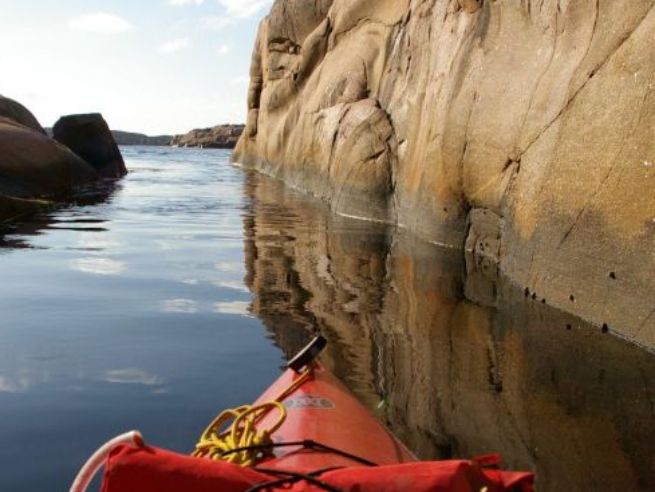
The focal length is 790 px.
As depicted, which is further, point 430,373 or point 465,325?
point 465,325

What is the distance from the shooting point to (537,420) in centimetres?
413

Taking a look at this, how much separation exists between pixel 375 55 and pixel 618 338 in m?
11.8

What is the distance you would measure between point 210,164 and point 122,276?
29.0 metres

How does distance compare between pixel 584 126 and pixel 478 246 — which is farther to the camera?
pixel 478 246

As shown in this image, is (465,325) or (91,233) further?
(91,233)

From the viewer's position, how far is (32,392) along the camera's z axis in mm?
4054

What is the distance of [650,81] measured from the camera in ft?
18.4

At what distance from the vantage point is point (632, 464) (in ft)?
11.8

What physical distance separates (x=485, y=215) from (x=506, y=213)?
889 mm

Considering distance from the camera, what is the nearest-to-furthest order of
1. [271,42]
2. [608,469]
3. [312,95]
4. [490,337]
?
1. [608,469]
2. [490,337]
3. [312,95]
4. [271,42]

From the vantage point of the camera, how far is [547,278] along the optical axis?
6738 millimetres

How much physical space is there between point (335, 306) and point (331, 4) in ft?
58.9

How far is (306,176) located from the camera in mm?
18933

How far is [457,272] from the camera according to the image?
8.19m

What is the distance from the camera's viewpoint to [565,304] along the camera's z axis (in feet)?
20.9

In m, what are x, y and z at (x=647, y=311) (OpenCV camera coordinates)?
(2.03, 0.42, 5.27)

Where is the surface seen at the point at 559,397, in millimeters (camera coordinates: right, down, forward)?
(1261, 832, 4475)

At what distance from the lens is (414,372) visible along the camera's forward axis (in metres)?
4.79

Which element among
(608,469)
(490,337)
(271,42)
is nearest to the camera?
(608,469)

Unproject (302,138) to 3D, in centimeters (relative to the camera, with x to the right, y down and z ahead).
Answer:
(-65, -267, 1990)

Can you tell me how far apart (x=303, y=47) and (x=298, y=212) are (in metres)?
9.75

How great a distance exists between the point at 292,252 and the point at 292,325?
3.46m
